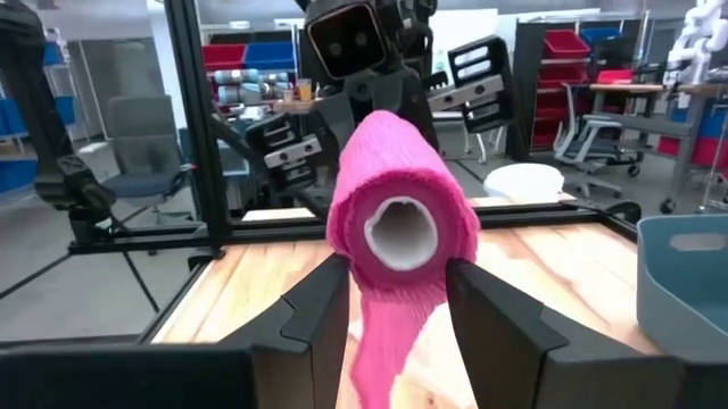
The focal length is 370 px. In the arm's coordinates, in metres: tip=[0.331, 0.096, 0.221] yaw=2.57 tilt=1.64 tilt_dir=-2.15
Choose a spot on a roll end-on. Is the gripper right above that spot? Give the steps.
Roll end-on: at (400, 216)
Spot straight below the gripper: (401, 268)
Offset right in the picture ~ 0.002 m
Offset up in the picture ~ 0.007 m
Picture right, in the arm's axes = (cos(yaw), sin(yaw)) = (cos(2.57), sin(2.57)) = (-0.841, 0.541)
Picture up, in the arm's axes = (-sin(yaw), cos(yaw)) = (-0.541, -0.841)
Move = offset right * picture right + offset up * picture up = 0.002 * (-0.841, 0.541) + 0.007 * (-0.541, -0.841) = (-0.005, -0.005) m
Target = tip + move = (0.331, 0.096) + (-0.005, -0.005) = (0.326, 0.091) m
Distance to move = sqrt((-0.005)**2 + (-0.005)**2) = 0.007 m
Lined up (within 0.02 m)? 0.007 < 0.02, so yes
